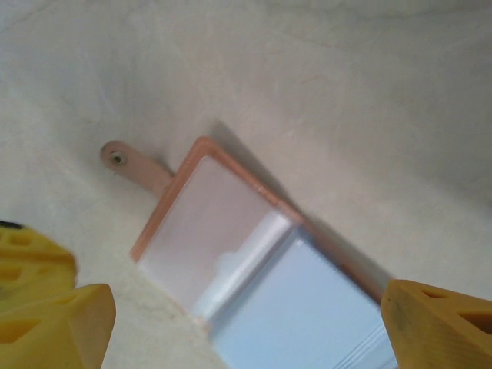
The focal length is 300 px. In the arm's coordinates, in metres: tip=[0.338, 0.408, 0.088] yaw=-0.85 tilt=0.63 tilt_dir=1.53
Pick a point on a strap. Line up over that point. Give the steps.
Strap: pixel (120, 157)
Where the gripper would land: (307, 251)
Error right in the picture ≈ -0.127 m
Error up in the picture ≈ 0.051 m
Picture right, in the arm's axes = (cos(yaw), sin(yaw)) = (cos(-0.85), sin(-0.85)) = (0.660, -0.751)
Picture up, in the arm's axes = (-sin(yaw), cos(yaw)) = (0.751, 0.660)
Move = error right * picture right + error up * picture up = -0.127 * (0.660, -0.751) + 0.051 * (0.751, 0.660) = (-0.046, 0.129) m
Target = tip + move = (0.338, 0.408) + (-0.046, 0.129) = (0.292, 0.537) m
Length of the move = sqrt((-0.046)^2 + 0.129^2) = 0.137 m
Lined up before the move (within 0.02 m)? 0.137 >= 0.02, so no
